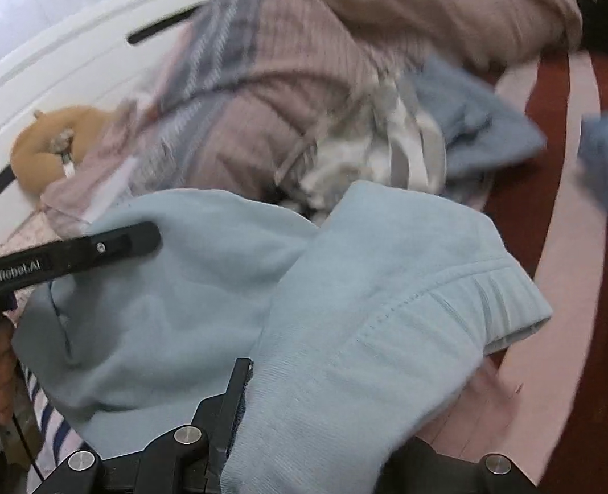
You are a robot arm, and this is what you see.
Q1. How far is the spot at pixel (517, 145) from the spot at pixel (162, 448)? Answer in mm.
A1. 390

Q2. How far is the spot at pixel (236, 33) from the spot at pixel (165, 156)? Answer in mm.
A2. 201

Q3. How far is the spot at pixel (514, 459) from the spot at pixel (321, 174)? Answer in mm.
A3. 380

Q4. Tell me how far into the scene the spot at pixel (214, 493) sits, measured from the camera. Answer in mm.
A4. 58

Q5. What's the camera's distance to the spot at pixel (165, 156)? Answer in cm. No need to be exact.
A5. 41

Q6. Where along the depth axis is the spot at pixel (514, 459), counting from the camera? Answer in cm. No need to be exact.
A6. 14

